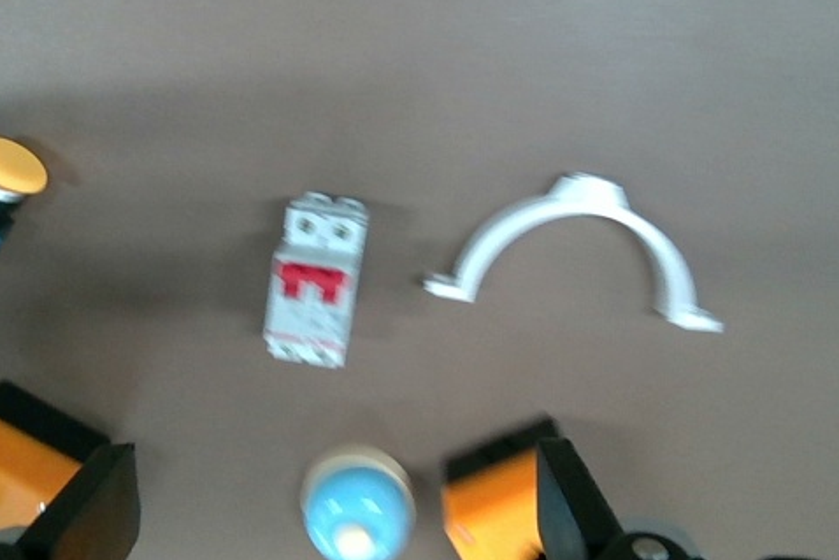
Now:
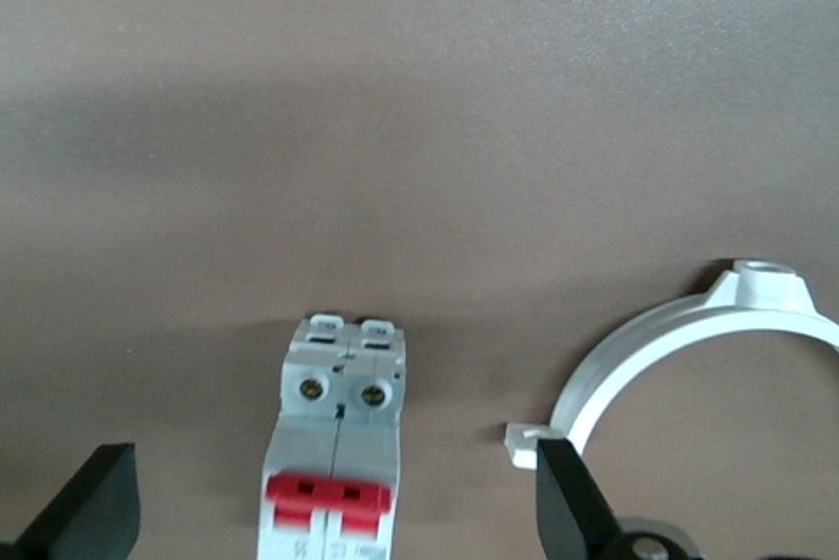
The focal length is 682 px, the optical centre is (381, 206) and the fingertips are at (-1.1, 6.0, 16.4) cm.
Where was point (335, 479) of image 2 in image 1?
[317, 266]
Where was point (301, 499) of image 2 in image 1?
[295, 274]
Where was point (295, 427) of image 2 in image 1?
[294, 244]
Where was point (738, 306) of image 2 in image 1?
[573, 200]
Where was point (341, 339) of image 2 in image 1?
[324, 205]
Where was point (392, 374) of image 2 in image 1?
[353, 221]
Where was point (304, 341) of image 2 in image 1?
[301, 202]
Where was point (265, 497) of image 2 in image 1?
[274, 272]
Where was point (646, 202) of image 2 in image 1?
[519, 133]
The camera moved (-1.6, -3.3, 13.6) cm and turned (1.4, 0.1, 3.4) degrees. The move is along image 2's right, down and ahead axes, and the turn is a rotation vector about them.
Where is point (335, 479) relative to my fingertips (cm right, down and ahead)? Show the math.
Match in image 1: (317, 266)
Lens distortion: small
With the camera's turn undone = (317, 266) rotated by (-1.4, -0.1, -3.4) degrees = (320, 287)
Parallax in y = 287 − 479 = -192 px
Pixels from centre = 287 − 206 = 81 px
Depth = (focal length × move down − pixels from centre × move ahead) / parallax = (682 × (-3.3) − 81 × 13.6) / (-192) = (-2250.6 − 1101.6) / (-192) = -3352.2 / (-192) = 17.5 cm
Right of the camera = (x − centre x) × depth / focal length = (335 − 381) × 17.5 / 682 = -1.2 cm
Down from the camera = (y − centre y) × depth / focal length = (479 − 206) × 17.5 / 682 = 7.0 cm
Offset = (right, down, depth) − fingertips = (-1.2, 7.0, 17.5) − (-1.1, 6.0, 16.4) = (-0.1, 1.0, 1.1) cm
Between the fingers? maybe
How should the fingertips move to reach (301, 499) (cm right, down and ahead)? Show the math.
Match in image 1: (295, 274)
Lens distortion: small
With the camera's turn undone = (295, 274) rotated by (-1.4, -0.1, -3.4) degrees = (298, 296)
Parallax in y = 296 − 499 = -203 px
Pixels from centre = 296 − 206 = 90 px
Depth = (focal length × move down − pixels from centre × move ahead) / parallax = (682 × (-3.3) − 90 × 13.6) / (-203) = (-2250.6 − 1224) / (-203) = -3474.6 / (-203) = 17.1 cm
Right of the camera = (x − centre x) × depth / focal length = (301 − 381) × 17.1 / 682 = -2.0 cm
Down from the camera = (y − centre y) × depth / focal length = (499 − 206) × 17.1 / 682 = 7.3 cm
Offset = (right, down, depth) − fingertips = (-2.0, 7.3, 17.1) − (-1.1, 6.0, 16.4) = (-0.9, 1.3, 0.7) cm
Between the fingers? maybe
